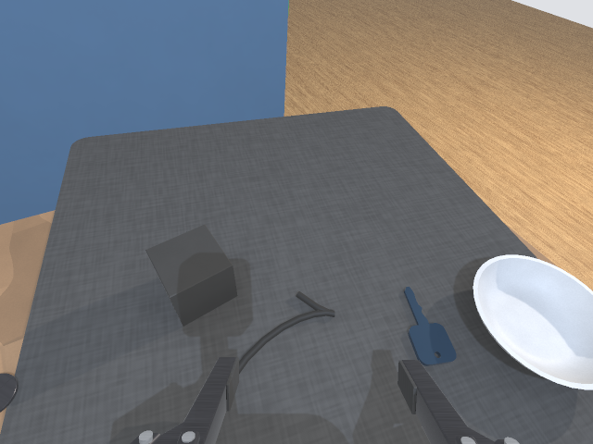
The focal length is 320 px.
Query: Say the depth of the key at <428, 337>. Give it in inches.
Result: 8.1 in, roughly.
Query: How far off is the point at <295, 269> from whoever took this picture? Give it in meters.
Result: That's 0.236 m.
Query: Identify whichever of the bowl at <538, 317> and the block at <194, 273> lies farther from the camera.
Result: Farther: the bowl
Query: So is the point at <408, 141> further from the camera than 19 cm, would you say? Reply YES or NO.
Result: YES
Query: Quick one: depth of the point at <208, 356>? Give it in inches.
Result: 7.5 in from the camera.
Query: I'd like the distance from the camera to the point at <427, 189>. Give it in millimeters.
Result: It's about 306 mm away.
